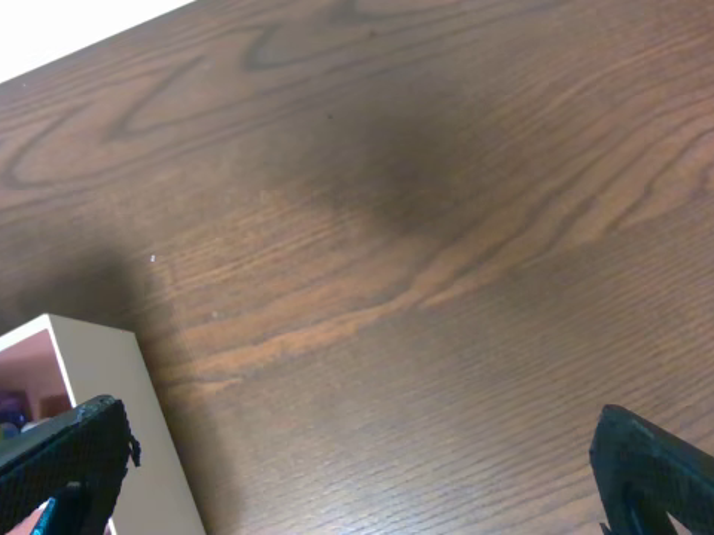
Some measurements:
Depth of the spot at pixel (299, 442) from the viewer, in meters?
Roughly 0.335m
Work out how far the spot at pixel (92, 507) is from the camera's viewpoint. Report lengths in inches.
Roughly 3.4in
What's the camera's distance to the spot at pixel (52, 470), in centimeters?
Roughly 7.4cm
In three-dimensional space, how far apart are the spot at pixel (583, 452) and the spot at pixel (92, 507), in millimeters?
Roughly 308mm
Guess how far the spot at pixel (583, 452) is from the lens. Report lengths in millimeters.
Roughly 312mm
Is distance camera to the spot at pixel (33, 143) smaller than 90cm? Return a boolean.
True
